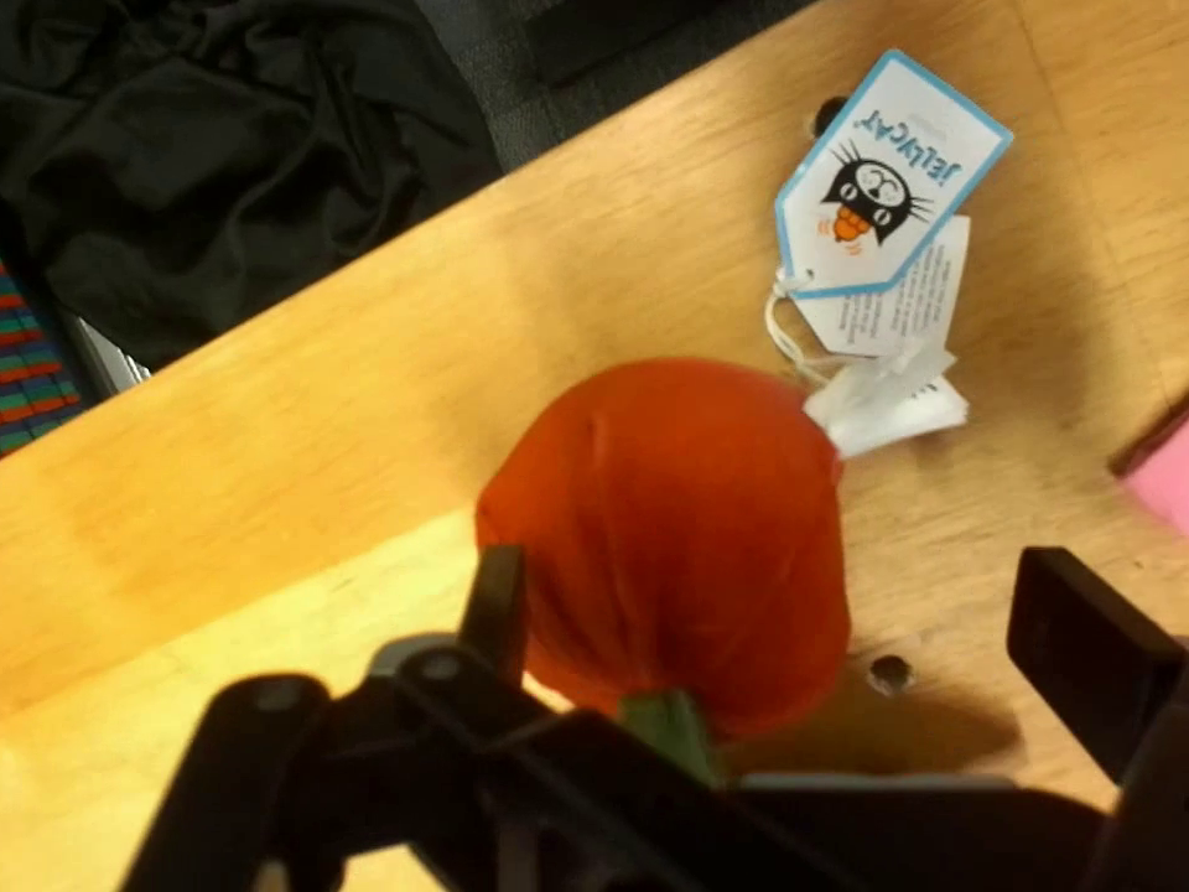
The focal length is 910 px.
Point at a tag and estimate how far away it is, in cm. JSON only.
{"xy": [902, 156], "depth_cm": 19.1}
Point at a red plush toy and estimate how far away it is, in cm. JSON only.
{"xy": [660, 491], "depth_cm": 15.2}
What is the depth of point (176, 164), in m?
1.065
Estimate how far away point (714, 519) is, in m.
0.152
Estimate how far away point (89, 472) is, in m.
0.251
